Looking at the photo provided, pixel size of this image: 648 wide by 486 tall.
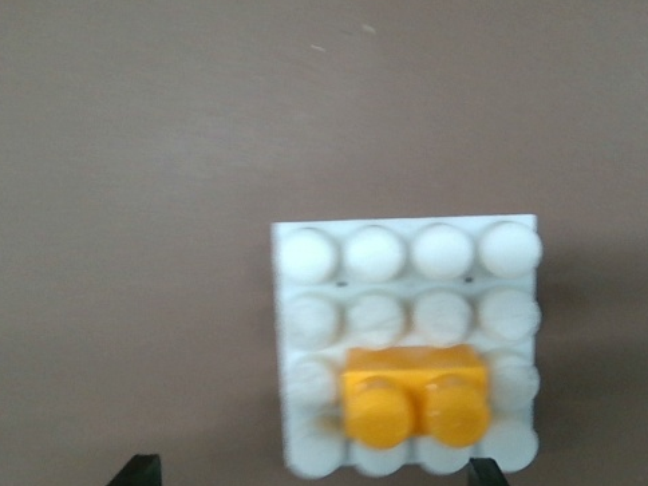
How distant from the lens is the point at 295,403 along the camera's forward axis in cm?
25.3

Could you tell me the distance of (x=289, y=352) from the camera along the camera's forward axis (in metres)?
0.254

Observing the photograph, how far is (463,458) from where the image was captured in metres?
0.240

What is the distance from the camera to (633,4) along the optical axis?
23.8cm

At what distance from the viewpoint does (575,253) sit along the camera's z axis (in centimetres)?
24.9

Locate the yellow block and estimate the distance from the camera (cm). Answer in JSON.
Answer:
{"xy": [414, 398], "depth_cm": 21.7}

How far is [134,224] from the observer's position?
0.861 feet

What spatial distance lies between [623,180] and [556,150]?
0.036m

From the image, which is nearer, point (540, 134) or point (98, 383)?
point (540, 134)

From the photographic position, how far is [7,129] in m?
0.263

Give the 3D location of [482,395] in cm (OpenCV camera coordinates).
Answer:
(6.6, 6.3, 20.9)

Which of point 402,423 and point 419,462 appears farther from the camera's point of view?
point 419,462

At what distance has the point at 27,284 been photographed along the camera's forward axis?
10.59 inches

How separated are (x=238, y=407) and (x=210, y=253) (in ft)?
0.265

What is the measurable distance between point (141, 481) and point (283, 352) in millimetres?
126

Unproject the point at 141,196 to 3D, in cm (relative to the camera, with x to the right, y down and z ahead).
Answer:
(-9.0, -2.3, 26.1)

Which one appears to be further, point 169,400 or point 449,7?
point 169,400

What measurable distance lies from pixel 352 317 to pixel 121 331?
0.120m
